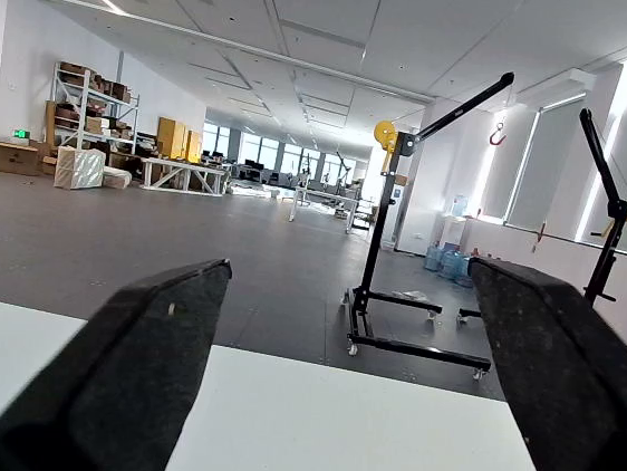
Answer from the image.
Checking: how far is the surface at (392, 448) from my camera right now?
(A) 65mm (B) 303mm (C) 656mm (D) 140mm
B
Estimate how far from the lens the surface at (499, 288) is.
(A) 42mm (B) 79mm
B
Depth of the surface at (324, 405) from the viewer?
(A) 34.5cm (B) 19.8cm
A
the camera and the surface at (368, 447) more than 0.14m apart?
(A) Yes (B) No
A
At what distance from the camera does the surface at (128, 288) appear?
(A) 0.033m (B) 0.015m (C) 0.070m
C
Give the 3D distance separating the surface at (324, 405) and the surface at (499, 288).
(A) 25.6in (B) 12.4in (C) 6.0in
B
